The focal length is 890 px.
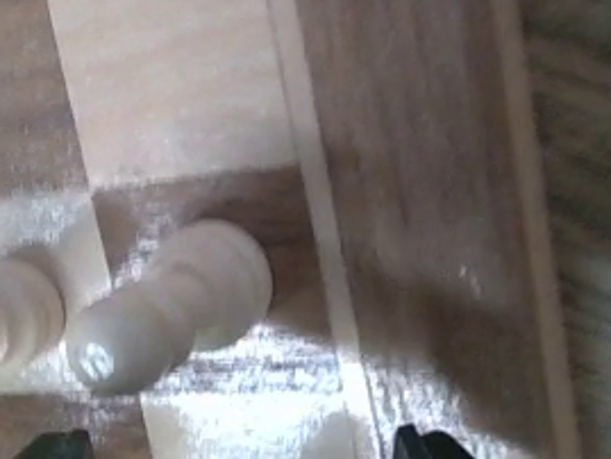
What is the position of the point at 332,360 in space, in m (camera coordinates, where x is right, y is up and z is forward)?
(0.003, -0.016, 0.113)

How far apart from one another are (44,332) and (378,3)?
64mm

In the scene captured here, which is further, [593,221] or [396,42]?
[593,221]

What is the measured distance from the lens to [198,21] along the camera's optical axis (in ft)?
0.347

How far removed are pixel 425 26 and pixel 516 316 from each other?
0.034m

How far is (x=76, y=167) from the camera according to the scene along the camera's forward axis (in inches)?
4.64

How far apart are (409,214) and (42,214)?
0.052m

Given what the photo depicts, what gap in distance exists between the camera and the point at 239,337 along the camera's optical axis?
0.110 metres

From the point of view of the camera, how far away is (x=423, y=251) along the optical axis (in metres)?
0.105

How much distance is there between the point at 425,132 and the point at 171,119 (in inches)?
1.27

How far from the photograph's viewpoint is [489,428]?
10.9cm

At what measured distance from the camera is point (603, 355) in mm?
127

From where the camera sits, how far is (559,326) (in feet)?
0.389

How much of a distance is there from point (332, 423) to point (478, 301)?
1.01 inches

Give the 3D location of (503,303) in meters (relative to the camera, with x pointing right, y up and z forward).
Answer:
(0.022, -0.008, 0.104)

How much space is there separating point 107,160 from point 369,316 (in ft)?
0.130

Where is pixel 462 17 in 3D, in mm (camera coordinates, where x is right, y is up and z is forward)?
(17, 23, 96)

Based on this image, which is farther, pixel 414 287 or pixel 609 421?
pixel 609 421

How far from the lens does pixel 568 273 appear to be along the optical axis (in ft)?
0.411

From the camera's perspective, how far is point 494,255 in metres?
0.102

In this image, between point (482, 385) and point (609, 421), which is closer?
point (482, 385)
